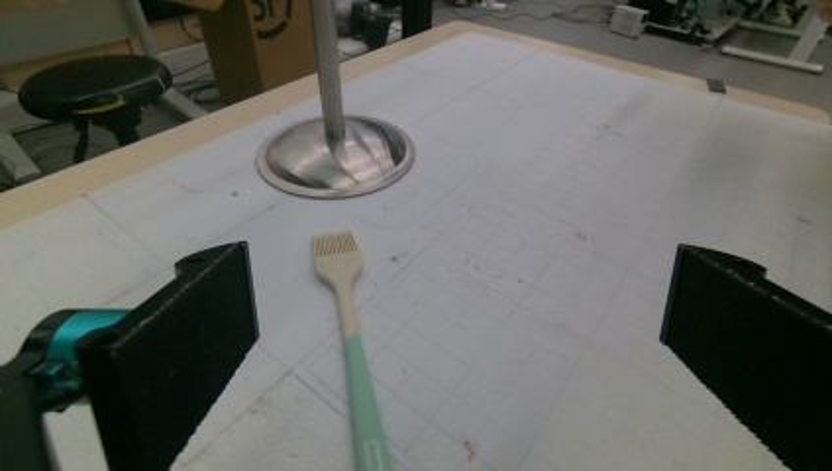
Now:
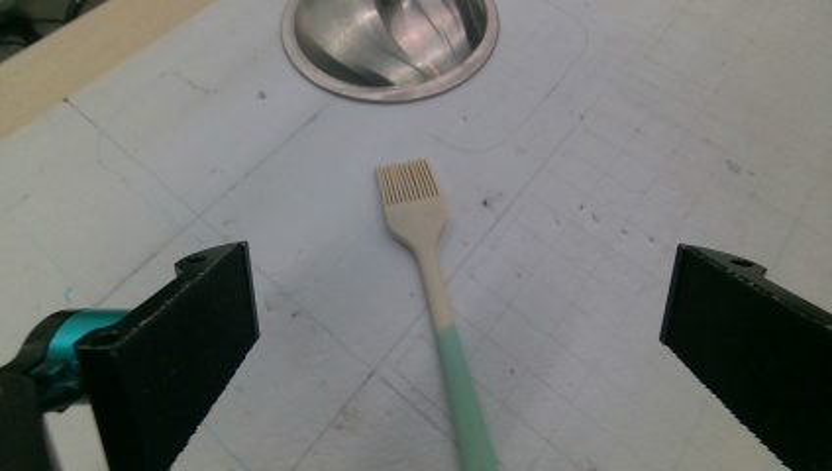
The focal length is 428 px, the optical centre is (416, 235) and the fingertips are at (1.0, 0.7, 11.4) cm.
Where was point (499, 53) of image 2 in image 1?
[413, 171]
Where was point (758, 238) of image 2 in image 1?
[600, 280]
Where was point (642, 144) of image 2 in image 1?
[514, 223]
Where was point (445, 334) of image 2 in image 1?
[350, 341]
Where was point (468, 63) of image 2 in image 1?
[389, 174]
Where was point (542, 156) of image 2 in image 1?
[440, 230]
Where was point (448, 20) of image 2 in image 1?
[382, 153]
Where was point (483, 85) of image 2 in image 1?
[400, 188]
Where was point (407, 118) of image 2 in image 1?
[341, 208]
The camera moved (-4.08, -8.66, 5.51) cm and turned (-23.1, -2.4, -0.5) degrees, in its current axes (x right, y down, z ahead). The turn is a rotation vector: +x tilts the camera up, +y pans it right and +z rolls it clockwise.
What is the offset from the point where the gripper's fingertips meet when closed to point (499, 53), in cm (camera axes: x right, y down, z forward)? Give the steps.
Same point in image 1: (413, 171)
Lens distortion: small
Without the rotation = (413, 171) rotated by (23.1, 2.4, 0.5) degrees = (434, -28)
Parallax in y = -28 - 53 = -81 px
Pixels from centre = -28 - 235 = -263 px
Depth = (focal length × move down - pixels from centre × move ahead) / parallax = (428 × (-8.66) - (-263) × 5.51) / (-81) = (-3706.48 - (-1449.13)) / (-81) = -2257.35 / (-81) = 27.9 cm
Right of the camera = (x - centre x) × depth / focal length = (499 - 416) × 27.9 / 428 = 5.4 cm
Down from the camera = (y - centre y) × depth / focal length = (53 - 235) × 27.9 / 428 = -11.9 cm
From the fingertips = (right, down, depth) - fingertips = (5.4, -11.9, 27.9) - (1.0, 0.7, 11.4) = (4.4, -12.6, 16.5) cm
Between the fingers? no
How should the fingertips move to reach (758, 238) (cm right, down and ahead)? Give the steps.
Same point in image 1: (600, 280)
Lens distortion: small
Without the rotation = (600, 280) rotated by (23.1, 2.4, 0.5) degrees = (630, 104)
Parallax in y = 104 - 238 = -134 px
Pixels from centre = 104 - 235 = -131 px
Depth = (focal length × move down - pixels from centre × move ahead) / parallax = (428 × (-8.66) - (-131) × 5.51) / (-134) = (-3706.48 - (-721.81)) / (-134) = -2984.67 / (-134) = 22.3 cm
Right of the camera ≈ 18.1 cm
Down from the camera ≈ 0.2 cm
From the fingertips = (right, down, depth) - fingertips = (18.1, 0.2, 22.3) - (1.0, 0.7, 11.4) = (17.1, -0.5, 10.9) cm
Between the fingers? no
